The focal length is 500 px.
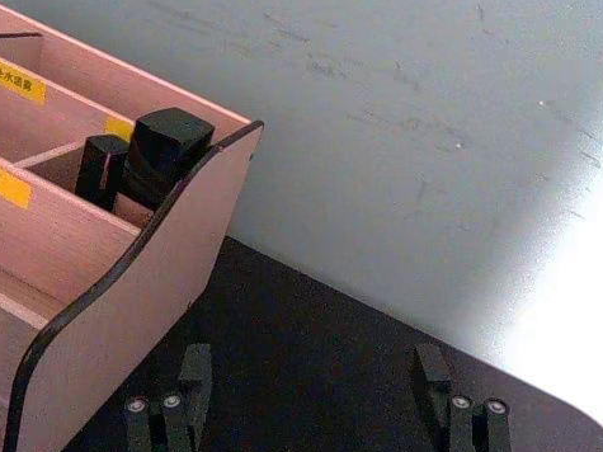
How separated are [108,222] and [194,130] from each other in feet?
0.195

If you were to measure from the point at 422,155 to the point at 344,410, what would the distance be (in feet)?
0.648

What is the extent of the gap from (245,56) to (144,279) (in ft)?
0.755

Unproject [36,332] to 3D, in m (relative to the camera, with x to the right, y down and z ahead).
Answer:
(-0.096, 0.038, 0.180)

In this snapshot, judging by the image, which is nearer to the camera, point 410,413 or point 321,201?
point 410,413

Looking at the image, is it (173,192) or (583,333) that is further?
(583,333)

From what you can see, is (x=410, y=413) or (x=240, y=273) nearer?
(x=410, y=413)

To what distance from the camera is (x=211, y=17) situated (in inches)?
15.33

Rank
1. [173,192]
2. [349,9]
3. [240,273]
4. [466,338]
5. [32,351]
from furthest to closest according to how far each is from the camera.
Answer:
[466,338] > [240,273] > [349,9] > [173,192] > [32,351]

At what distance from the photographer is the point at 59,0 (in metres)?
0.417

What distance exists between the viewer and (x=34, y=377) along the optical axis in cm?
17.5

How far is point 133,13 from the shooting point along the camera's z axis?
0.404 meters

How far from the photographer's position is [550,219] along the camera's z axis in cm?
38.8

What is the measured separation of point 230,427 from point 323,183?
0.693 ft

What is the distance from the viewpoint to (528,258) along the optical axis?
1.326 feet

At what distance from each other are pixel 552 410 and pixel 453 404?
1.076ft

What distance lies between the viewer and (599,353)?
42.0 cm

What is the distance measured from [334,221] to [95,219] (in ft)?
0.793

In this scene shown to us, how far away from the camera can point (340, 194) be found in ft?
1.386

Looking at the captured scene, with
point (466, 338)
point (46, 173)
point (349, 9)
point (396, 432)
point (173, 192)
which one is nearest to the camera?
point (173, 192)

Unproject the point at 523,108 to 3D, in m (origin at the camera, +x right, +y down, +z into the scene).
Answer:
(0.161, -0.085, 0.360)

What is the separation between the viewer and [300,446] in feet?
0.957

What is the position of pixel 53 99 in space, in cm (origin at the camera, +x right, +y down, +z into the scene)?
(-14.2, -7.3, 27.9)
